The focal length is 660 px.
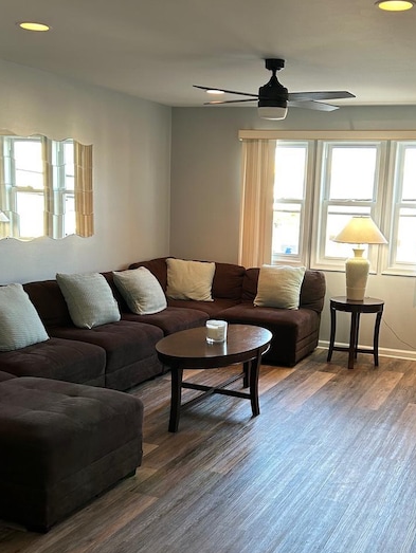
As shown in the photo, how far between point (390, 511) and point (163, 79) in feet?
12.0

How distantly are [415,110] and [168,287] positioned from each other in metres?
2.92

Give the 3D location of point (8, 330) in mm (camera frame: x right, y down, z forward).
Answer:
(-1315, 362, 4427)

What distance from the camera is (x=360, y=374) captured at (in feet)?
19.0

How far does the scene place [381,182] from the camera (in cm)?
638

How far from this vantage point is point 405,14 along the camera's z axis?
10.2 ft

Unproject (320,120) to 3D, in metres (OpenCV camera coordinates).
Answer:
(1.11, -1.54, 6.53)

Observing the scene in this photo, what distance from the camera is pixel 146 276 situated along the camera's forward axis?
6054 millimetres

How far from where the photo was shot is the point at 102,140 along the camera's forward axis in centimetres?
610

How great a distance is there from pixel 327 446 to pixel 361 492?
643 millimetres

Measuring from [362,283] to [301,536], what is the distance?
11.5ft

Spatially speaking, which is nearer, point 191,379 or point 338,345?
point 191,379

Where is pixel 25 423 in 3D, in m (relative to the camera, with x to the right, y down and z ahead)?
(-0.82, 0.66, 2.98)

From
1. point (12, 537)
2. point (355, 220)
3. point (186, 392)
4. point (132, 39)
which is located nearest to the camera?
point (12, 537)

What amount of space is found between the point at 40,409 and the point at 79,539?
648mm

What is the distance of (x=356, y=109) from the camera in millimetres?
6375

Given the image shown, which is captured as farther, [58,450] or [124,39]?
[124,39]

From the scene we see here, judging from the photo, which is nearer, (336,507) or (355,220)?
(336,507)

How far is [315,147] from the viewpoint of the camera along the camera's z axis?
6.65 m

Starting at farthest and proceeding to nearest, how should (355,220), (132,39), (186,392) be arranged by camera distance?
(355,220) → (186,392) → (132,39)

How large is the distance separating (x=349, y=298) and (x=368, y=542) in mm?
3467

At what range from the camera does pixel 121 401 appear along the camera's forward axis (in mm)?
3411

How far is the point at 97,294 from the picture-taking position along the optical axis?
534cm
